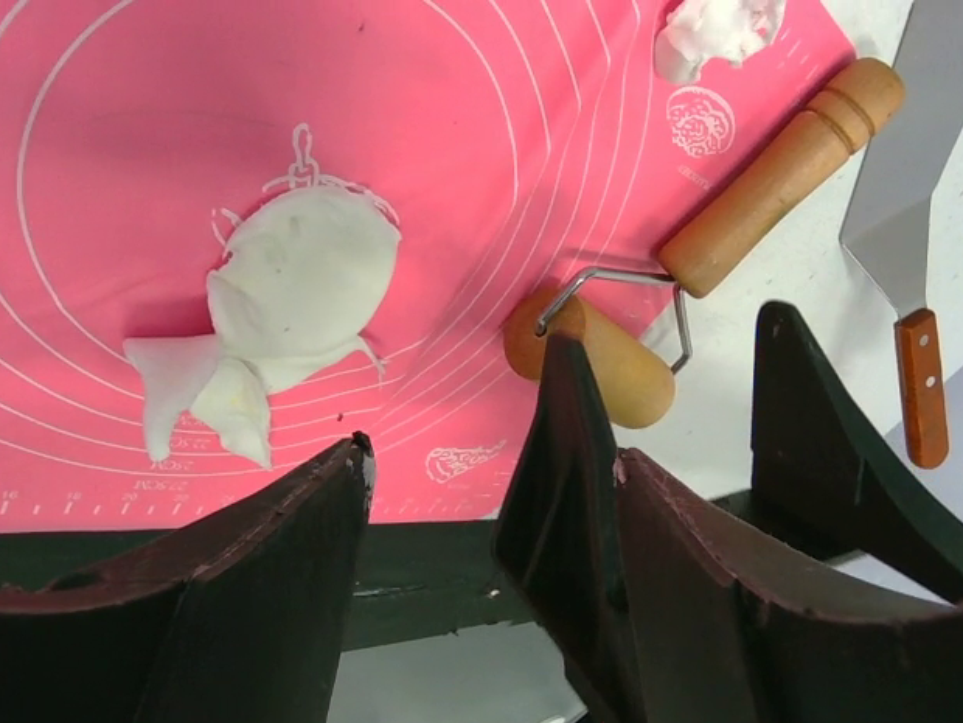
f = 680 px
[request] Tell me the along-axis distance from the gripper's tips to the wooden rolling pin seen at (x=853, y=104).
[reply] About 17.1 centimeters.
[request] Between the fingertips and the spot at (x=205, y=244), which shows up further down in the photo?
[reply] The fingertips are further down in the photo.
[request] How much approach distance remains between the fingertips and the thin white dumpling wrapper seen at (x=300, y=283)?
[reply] 8.1 centimeters along the approach axis.
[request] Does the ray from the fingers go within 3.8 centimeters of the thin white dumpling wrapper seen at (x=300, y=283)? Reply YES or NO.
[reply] NO
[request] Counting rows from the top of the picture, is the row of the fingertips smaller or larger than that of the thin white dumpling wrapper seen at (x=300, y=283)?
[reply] The row number is larger for the fingertips.
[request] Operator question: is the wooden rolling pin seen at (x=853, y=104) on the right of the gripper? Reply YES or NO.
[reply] YES
